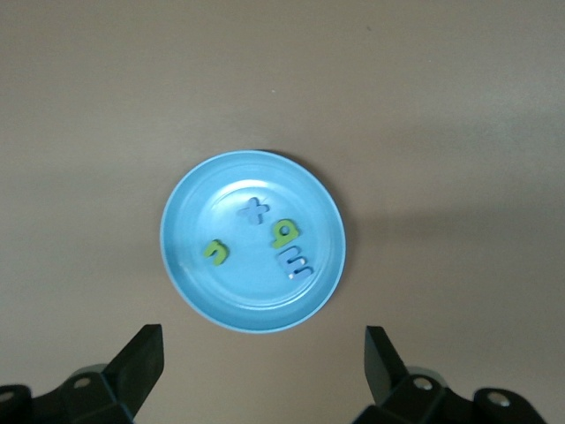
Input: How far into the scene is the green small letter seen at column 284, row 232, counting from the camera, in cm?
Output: The camera is 37.4 cm from the green small letter seen at column 284, row 232.
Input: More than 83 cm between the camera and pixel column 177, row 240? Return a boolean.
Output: False
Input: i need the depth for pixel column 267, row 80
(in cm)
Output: Its depth is about 35.2 cm.
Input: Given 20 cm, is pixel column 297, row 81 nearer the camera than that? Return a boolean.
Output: False
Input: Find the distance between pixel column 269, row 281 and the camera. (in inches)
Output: Estimated at 15.2 in.
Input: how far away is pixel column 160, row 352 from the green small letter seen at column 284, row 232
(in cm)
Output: About 23.4 cm apart.
